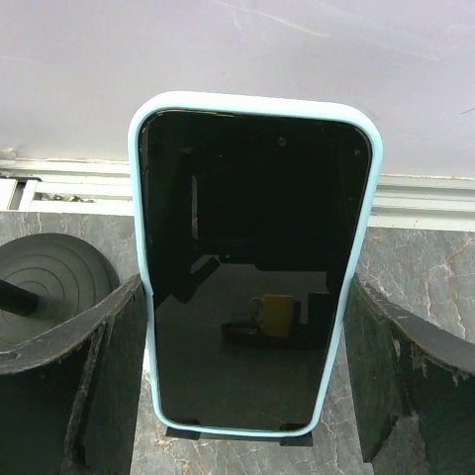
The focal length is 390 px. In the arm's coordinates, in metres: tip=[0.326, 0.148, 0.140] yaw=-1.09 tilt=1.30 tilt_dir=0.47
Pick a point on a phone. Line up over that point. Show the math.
Phone: pixel (253, 188)
Spot straight below the gripper: (249, 287)
Offset right in the picture ≈ -0.001 m
Offset up in the picture ≈ 0.018 m
Picture right, in the arm's axes = (cos(yaw), sin(yaw)) = (cos(-1.09), sin(-1.09)) = (0.462, -0.887)
Picture up, in the arm's axes = (-sin(yaw), cos(yaw)) = (0.887, 0.462)
Move = offset right · picture right + offset up · picture up = -0.001 · (0.462, -0.887) + 0.018 · (0.887, 0.462) = (0.016, 0.009) m
New position = tip + move = (0.326, 0.148) + (0.016, 0.009) = (0.342, 0.157) m
Length of the move = √(0.016² + 0.009²) = 0.018 m
Lined up already (within 0.02 m)? 0.018 < 0.02, so yes
